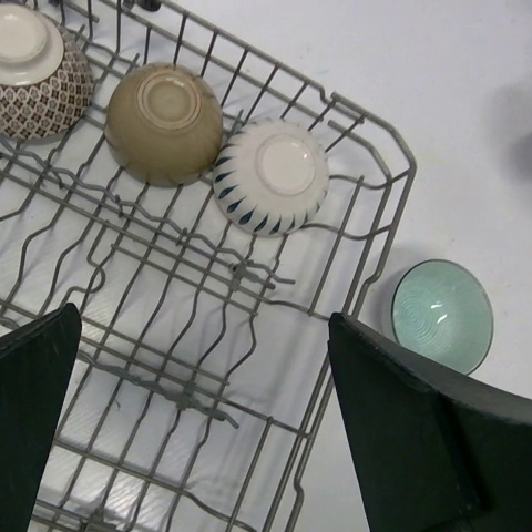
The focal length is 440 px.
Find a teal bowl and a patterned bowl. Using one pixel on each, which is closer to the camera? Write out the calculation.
Teal bowl: at (441, 310), depth ≈ 45.3 cm
Patterned bowl: at (23, 72), depth ≈ 34.4 cm
Compare the depths: 34.4 < 45.3
Closer to the camera: patterned bowl
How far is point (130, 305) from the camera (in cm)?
39.6
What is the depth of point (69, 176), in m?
0.405
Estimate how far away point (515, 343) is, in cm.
48.8
